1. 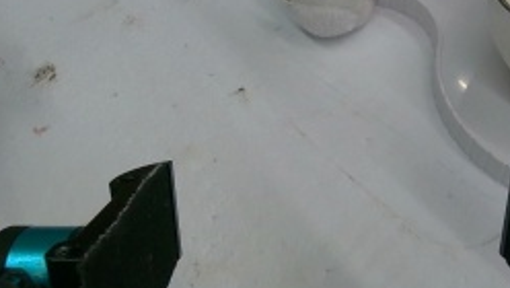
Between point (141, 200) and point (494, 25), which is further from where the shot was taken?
point (494, 25)
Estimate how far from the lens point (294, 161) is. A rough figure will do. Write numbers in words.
twenty-four centimetres
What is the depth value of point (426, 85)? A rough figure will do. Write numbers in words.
twenty-five centimetres
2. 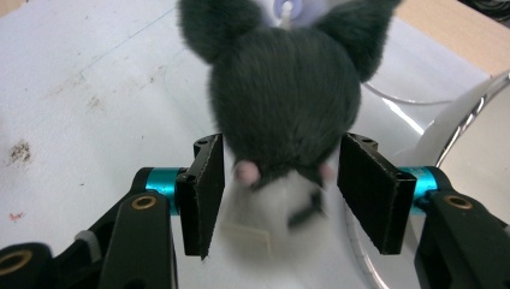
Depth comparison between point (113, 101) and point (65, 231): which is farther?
point (113, 101)
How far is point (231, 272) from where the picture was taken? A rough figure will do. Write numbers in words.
seventeen centimetres
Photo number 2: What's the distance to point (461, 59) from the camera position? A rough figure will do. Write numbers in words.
twenty-two centimetres
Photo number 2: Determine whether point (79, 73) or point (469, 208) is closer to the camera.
point (469, 208)
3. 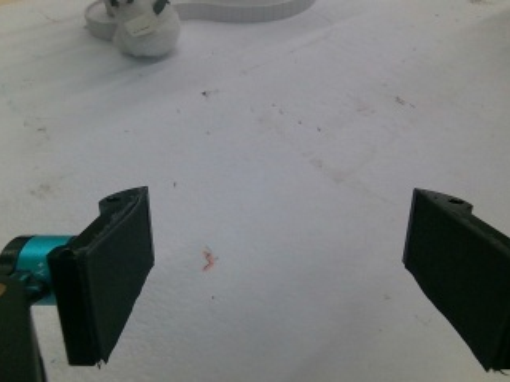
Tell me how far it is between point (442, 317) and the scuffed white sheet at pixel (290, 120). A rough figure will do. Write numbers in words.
fifteen centimetres
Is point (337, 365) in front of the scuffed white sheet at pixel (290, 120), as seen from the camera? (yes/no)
yes
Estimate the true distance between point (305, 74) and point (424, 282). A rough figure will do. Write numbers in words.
twenty-three centimetres
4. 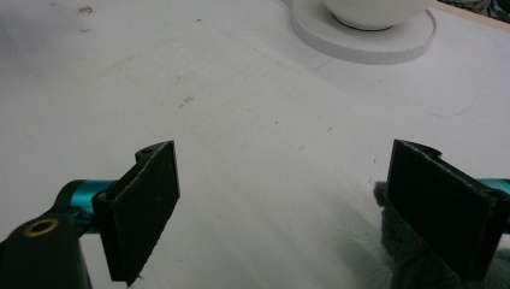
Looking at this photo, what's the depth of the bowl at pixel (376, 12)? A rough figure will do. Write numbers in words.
twenty-five centimetres
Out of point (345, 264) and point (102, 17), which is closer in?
point (345, 264)
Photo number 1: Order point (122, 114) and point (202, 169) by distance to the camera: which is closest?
point (202, 169)
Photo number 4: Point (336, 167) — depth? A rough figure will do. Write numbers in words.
nineteen centimetres
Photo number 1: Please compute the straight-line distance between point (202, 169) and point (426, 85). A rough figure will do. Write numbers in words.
thirteen centimetres
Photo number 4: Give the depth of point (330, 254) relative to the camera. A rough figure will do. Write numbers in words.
fifteen centimetres
